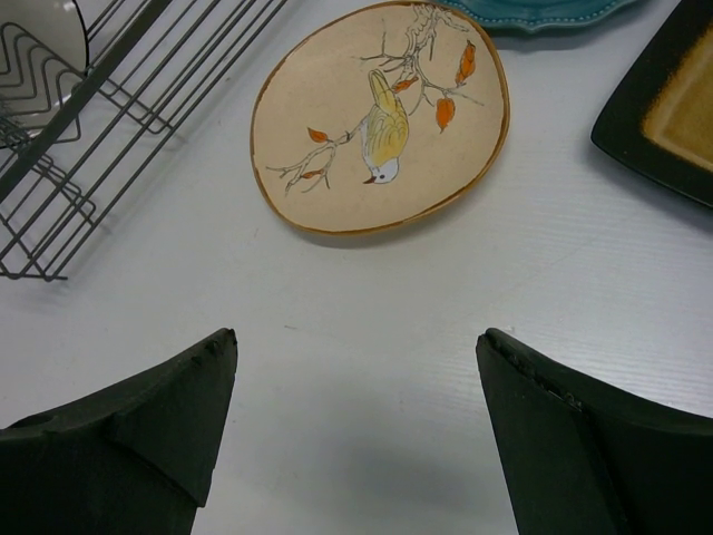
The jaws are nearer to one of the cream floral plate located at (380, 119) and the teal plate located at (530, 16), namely the cream floral plate.
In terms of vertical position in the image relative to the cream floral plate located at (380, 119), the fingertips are further down.
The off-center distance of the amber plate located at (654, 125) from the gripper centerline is 17.9 cm right.
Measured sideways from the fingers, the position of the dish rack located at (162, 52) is 20.1 cm left.
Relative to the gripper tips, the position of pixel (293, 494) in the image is lower.
